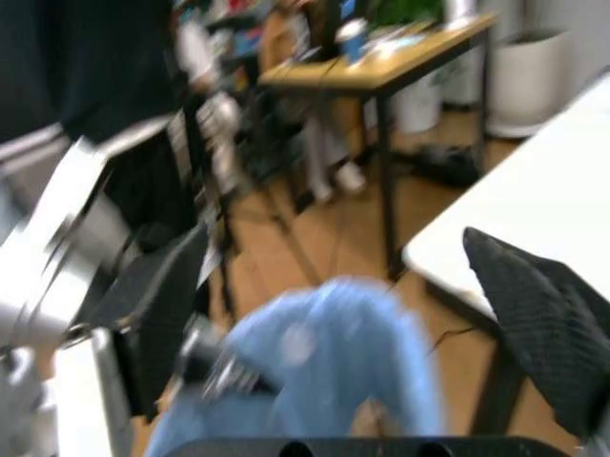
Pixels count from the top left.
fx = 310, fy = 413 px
Pixel (368, 204) is at a depth of 2.1 metres.
The camera sees pixel (569, 32) at a depth of 2.0 metres.
Between pixel (342, 252) and pixel (545, 349), the nearer to the camera turns out to be pixel (545, 349).
Pixel (513, 171) is at a depth of 0.4 metres.
Relative to the camera, pixel (307, 249) sits at a depth of 1.9 metres.
The vector from pixel (368, 204) to pixel (307, 249) has a length of 0.5 metres.
The estimated depth of pixel (432, 130) from the camera is 2.6 metres.
The distance separating pixel (342, 252) and pixel (545, 349) is roughly 1.7 metres.
